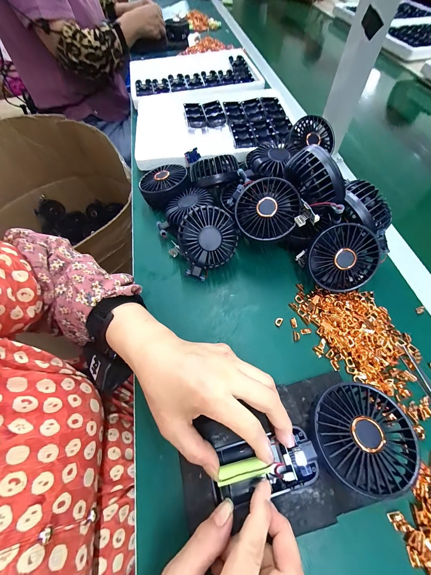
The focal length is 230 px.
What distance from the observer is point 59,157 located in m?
1.04

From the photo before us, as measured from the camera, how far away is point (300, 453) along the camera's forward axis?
0.678 feet

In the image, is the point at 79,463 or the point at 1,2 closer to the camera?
the point at 79,463

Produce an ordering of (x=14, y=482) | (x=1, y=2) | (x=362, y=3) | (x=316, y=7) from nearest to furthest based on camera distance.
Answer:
1. (x=14, y=482)
2. (x=362, y=3)
3. (x=1, y=2)
4. (x=316, y=7)

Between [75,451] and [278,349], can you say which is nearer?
[75,451]

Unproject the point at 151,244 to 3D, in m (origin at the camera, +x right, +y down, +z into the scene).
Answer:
(-0.108, -0.073, 0.395)

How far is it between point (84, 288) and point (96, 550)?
0.862 ft

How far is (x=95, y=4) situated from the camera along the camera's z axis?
4.917ft

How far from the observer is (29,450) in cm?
18.0

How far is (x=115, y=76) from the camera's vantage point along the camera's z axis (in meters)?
1.30

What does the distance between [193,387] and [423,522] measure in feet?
0.82

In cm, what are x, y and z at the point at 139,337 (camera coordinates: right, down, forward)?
(-7.4, 4.9, 22.9)

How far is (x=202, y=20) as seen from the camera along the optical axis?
1.66 meters

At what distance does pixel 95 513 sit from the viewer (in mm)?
208

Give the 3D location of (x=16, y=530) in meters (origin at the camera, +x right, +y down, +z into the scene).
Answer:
(-0.141, 0.172, 0.165)

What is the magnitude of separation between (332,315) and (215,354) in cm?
17.9

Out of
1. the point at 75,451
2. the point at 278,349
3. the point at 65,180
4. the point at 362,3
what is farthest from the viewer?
the point at 65,180

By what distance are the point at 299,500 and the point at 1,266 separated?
0.36m

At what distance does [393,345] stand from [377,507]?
0.550 feet

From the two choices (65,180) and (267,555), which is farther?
(65,180)

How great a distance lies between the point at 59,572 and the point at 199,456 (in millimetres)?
128

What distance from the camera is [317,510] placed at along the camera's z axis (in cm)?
20.1

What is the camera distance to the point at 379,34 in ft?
1.23
